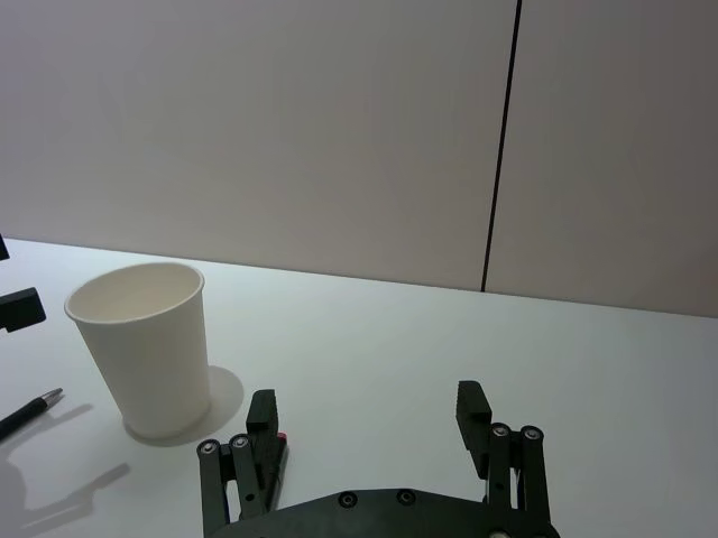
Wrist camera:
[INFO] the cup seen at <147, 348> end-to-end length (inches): 5.4
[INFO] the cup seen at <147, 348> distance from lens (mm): 278
